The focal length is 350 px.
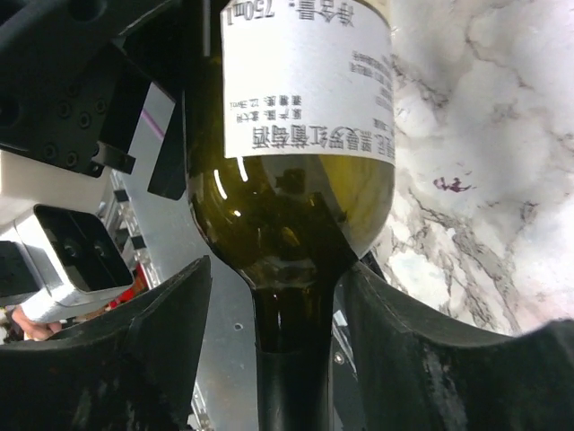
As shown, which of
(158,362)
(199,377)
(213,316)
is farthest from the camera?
(199,377)

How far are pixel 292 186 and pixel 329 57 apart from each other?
1.51 inches

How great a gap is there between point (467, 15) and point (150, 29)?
18.9 cm

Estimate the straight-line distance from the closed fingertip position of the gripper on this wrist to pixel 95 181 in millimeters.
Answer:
89

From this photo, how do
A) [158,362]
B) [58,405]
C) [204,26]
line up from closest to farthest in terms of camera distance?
1. [58,405]
2. [158,362]
3. [204,26]

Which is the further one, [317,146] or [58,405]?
[317,146]

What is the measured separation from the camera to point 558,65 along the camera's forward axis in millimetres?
189

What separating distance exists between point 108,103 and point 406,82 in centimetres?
20.3

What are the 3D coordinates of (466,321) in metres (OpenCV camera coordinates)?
(0.129, 0.075, 0.254)

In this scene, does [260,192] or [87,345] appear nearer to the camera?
[87,345]

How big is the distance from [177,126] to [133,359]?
0.129m

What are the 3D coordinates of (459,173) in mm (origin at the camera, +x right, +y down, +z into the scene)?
(116, -30, 238)

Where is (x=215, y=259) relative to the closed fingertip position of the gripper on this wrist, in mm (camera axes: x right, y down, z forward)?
(-105, 43, 376)

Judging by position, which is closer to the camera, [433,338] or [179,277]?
[433,338]

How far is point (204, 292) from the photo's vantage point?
133mm

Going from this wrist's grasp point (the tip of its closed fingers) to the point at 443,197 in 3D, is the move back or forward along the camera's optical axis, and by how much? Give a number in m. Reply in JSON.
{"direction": "forward", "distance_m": 0.101}

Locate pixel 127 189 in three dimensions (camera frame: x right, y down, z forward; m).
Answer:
(-0.360, -0.063, 0.777)

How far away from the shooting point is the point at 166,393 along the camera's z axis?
93 mm

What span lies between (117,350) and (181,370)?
0.139 feet

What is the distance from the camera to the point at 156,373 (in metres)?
0.086

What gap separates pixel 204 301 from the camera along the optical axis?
0.134 meters

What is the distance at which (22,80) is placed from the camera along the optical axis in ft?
0.281

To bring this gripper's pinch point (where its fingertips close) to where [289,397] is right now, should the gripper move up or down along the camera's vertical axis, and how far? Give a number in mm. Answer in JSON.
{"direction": "down", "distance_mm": 41}

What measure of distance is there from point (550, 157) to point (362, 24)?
0.523 feet

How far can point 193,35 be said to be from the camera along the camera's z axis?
11.2cm

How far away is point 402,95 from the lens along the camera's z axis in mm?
259

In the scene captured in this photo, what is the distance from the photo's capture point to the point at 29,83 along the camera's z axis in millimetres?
87
